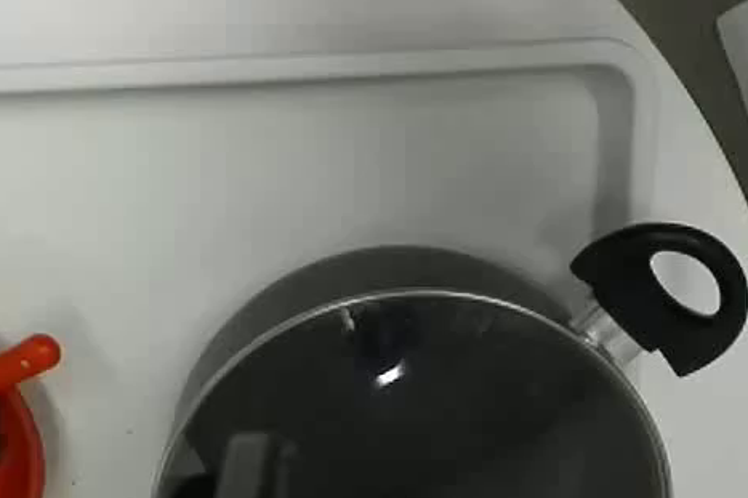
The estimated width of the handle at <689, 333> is 3.0 inches.
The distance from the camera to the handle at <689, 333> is 22.2 inches.
